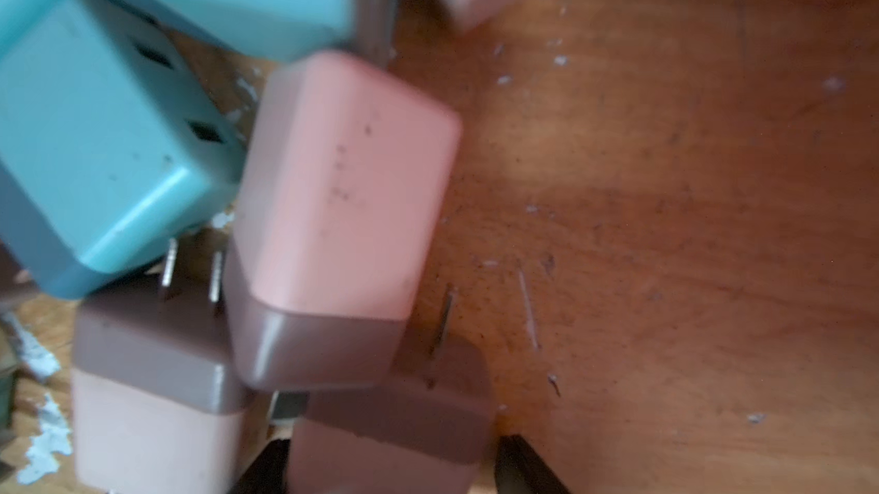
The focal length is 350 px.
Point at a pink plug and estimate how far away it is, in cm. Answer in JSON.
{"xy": [382, 473], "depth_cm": 7.4}
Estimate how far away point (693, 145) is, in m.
0.08
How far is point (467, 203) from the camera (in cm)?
8.8
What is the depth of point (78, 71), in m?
0.06
